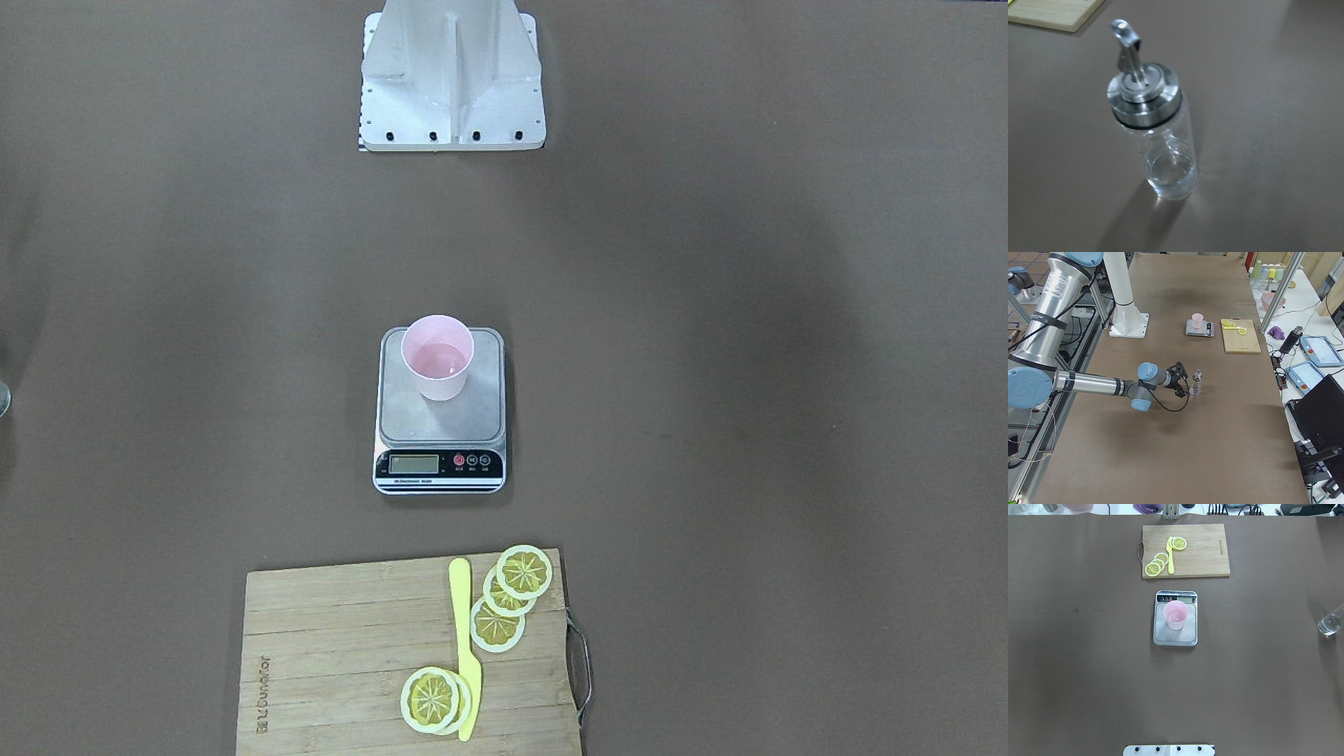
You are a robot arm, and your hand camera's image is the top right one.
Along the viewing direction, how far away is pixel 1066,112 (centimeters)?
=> Roughly 38.3 centimeters from the viewpoint.
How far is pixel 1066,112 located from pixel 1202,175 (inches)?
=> My estimate is 9.4 inches.
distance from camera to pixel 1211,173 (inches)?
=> I'd estimate 11.7 inches.
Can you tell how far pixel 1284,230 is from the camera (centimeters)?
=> 25.4 centimeters from the camera.
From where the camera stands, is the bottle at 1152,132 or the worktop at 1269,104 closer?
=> The bottle is closest.
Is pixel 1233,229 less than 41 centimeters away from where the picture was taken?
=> yep
